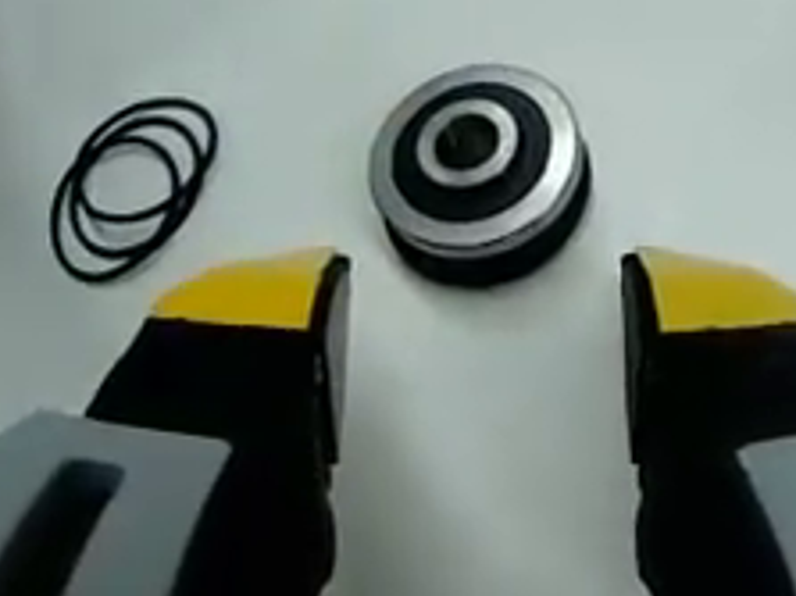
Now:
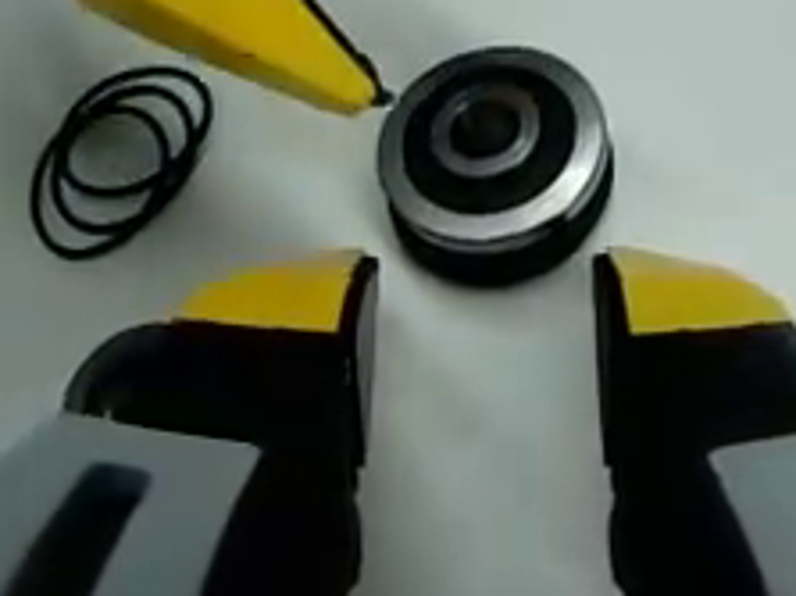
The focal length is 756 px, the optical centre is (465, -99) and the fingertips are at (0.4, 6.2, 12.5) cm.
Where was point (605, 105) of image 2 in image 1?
[576, 115]
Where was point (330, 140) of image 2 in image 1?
[324, 157]
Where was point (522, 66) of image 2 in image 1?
[501, 81]
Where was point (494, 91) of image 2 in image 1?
[475, 106]
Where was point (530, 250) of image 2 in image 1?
[513, 254]
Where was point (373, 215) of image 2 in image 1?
[367, 226]
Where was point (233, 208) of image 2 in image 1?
[239, 226]
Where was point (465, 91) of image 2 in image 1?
[449, 106]
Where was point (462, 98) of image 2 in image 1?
[445, 113]
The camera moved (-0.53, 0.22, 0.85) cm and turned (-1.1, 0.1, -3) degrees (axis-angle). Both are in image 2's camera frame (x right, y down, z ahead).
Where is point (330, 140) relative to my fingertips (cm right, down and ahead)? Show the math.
In image 1: (324, 157)
Lens distortion: too large to triangulate
Depth ~ 15.6 cm
Right of the camera ~ -2.9 cm
Down from the camera ~ 5.2 cm
From the fingertips = (right, down, depth) - fingertips = (-2.9, 5.2, 15.6) - (0.4, 6.2, 12.5) = (-3.3, -1.0, 3.1) cm
Between the fingers? no
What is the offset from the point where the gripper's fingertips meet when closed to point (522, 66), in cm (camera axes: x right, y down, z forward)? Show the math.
In image 1: (501, 81)
Lens distortion: small
Without the rotation = (501, 81) rotated by (1.1, -0.1, 3) degrees = (490, 67)
Parallax in x = 490 - 522 = -32 px
Pixels from centre = 490 - 465 = 25 px
Depth = (focal length * move right - pixels from centre * move ahead) / parallax = (756 * (-0.53) - 25 * 0.85) / (-32) = (-400.68 - 21.25) / (-32) = -421.93 / (-32) = 13.2 cm
Right of the camera = (x - centre x) * depth / focal length = (522 - 465) * 13.2 / 756 = 1.0 cm
Down from the camera = (y - centre y) * depth / focal length = (66 - (-99)) * 13.2 / 756 = 2.9 cm
From the fingertips = (right, down, depth) - fingertips = (1.0, 2.9, 13.2) - (0.4, 6.2, 12.5) = (0.6, -3.3, 0.7) cm
Between the fingers? no
